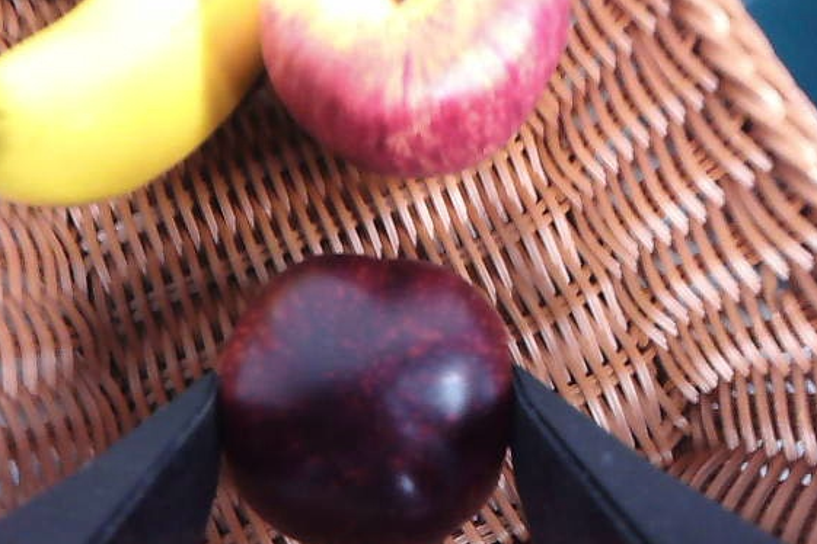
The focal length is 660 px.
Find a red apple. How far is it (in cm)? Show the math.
Location: (415, 19)
Edges: (262, 29), (567, 29)
Apparent size = 567 − 262 = 305 px
True size ≈ 6.3 cm
Depth = focal length × true size ÷ apparent size = 660 × 6.3 ÷ 305 = 13.6 cm
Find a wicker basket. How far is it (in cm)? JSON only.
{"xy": [677, 216], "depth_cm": 15.6}
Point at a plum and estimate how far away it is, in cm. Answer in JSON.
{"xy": [370, 406], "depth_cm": 10.1}
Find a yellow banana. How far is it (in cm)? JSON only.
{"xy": [111, 99], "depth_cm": 13.4}
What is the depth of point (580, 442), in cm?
9.2
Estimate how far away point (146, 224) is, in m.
0.184
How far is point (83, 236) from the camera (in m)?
0.181
